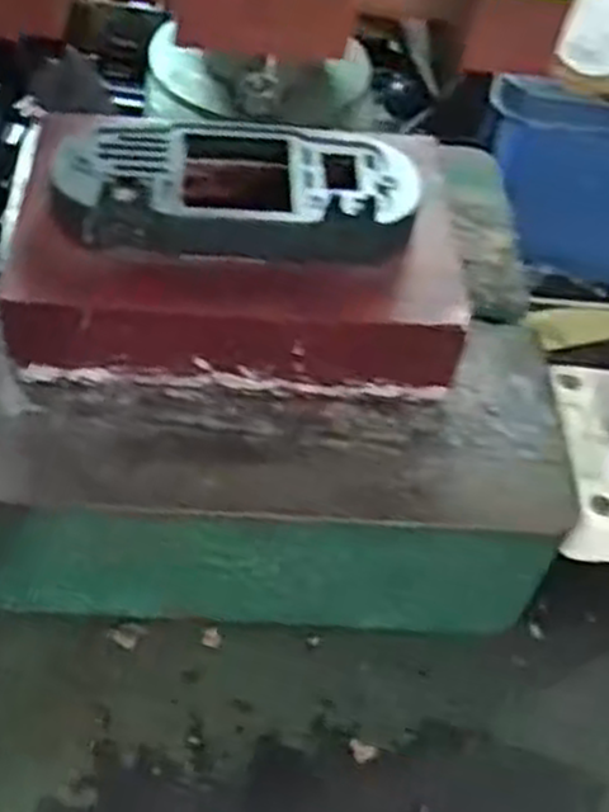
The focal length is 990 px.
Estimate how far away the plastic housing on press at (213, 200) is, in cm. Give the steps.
Edges: (51, 181), (420, 200)
Physical size ≈ 11.6 cm
Apparent size = √((420 − 51)² + (200 − 181)²) = 369 px
Depth = focal length × physical size ÷ apparent size = 990 × 11.6 ÷ 369 = 31.1 cm
